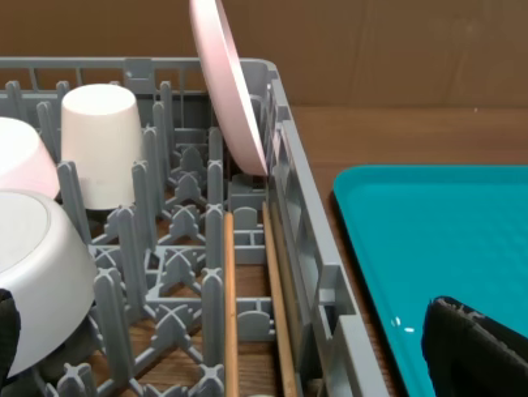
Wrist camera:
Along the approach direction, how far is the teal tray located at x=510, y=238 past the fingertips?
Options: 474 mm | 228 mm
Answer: 228 mm
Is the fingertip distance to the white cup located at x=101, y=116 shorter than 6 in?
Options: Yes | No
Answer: No
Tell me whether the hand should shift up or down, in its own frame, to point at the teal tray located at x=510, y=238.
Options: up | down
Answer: down
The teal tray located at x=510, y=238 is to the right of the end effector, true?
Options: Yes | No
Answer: Yes
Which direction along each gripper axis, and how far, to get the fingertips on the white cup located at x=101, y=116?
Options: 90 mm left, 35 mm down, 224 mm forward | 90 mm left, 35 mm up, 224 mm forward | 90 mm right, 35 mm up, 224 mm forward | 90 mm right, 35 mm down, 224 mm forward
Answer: 90 mm left, 35 mm down, 224 mm forward
